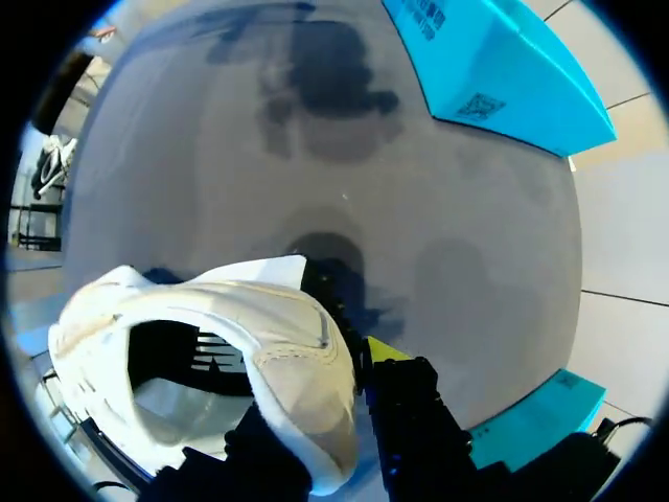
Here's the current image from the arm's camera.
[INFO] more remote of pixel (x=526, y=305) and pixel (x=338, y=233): Pixel (x=526, y=305)
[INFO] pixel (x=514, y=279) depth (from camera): 0.205m
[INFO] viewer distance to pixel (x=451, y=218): 0.191m
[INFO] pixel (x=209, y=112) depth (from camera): 0.158m
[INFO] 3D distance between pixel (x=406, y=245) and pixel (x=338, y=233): 0.059m
